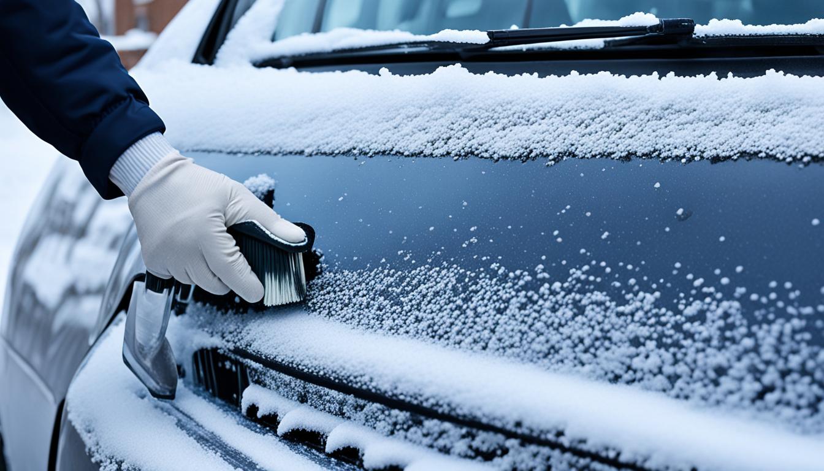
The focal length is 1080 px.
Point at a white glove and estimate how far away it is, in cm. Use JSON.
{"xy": [199, 227], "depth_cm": 109.5}
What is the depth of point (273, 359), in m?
1.044
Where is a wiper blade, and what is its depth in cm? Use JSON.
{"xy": [495, 41], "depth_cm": 120.7}
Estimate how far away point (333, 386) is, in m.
0.990
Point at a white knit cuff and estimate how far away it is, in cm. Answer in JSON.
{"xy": [138, 160], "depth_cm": 114.9}
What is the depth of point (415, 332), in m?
0.973
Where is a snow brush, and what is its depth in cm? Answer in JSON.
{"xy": [274, 260], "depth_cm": 107.4}
